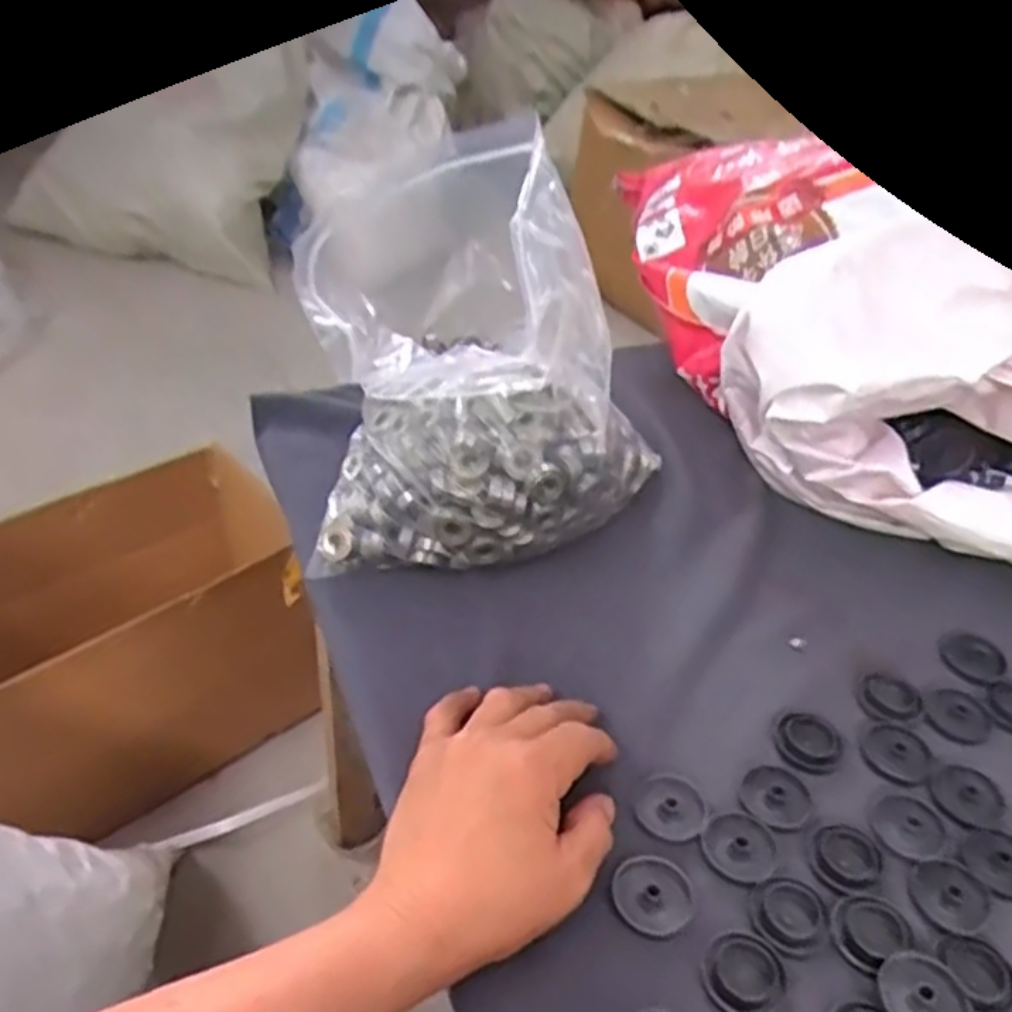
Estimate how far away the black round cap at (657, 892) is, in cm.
39.6
